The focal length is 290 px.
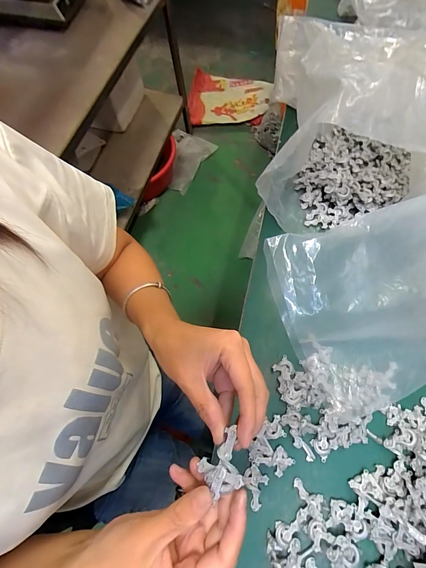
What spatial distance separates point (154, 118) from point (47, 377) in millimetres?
1429

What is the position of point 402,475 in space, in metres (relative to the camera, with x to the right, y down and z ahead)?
(0.241, 0.242, 0.325)

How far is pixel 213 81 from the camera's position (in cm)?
181.6

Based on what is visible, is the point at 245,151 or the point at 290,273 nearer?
the point at 290,273

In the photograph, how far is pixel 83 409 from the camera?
0.818ft

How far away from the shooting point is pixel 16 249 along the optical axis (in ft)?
0.736

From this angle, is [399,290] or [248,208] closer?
[399,290]

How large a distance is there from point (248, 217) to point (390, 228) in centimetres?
103.4

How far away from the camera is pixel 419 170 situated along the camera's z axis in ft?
1.773

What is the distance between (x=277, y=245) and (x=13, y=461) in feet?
0.981

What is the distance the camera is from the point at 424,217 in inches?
12.93

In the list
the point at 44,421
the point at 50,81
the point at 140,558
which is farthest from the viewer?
the point at 50,81

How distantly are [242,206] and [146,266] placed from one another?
3.446 ft

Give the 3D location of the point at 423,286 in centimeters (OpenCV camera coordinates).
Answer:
(24.6, 0.4, 30.7)

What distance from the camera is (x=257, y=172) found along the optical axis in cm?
145.4

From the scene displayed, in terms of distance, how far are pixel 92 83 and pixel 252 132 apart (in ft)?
2.988

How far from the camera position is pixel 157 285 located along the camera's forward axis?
35.0 cm

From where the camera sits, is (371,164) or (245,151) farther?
(245,151)

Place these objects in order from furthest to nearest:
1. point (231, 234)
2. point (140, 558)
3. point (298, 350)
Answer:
point (231, 234) > point (298, 350) > point (140, 558)

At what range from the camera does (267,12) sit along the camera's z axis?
206.1 centimetres

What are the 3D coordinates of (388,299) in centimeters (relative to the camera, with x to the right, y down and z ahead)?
(20.3, 1.8, 30.7)

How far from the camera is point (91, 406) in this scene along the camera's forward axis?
256 mm

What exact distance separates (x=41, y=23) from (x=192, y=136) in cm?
72.5
